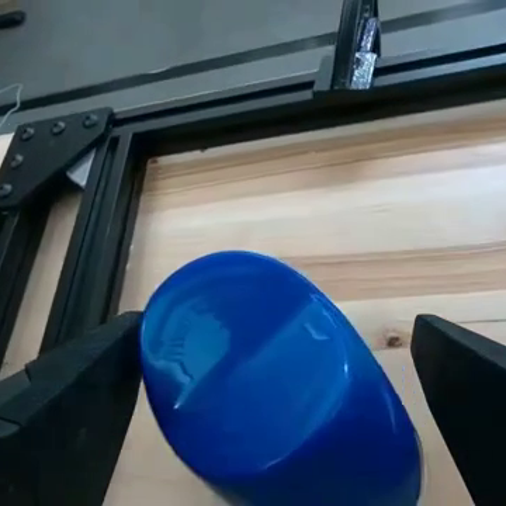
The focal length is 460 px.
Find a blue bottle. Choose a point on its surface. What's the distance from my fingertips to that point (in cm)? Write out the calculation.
Where the fingertips would meet: pixel (289, 335), depth ≈ 11.0 cm
Blue bottle: pixel (280, 412), depth ≈ 8.3 cm
Ahead = object depth - fingertip depth = 8.3 - 11.0 = -2.7 cm
Right of the fingertips ≈ -0.4 cm
Down from the fingertips ≈ 0.9 cm
Straight-line distance = √(ahead² + right² + down²) = √((-2.7)² + (-0.4)² + 0.9²) = 2.9 cm
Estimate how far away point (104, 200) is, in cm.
22.3
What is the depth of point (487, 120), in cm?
21.0
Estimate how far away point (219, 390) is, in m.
0.087
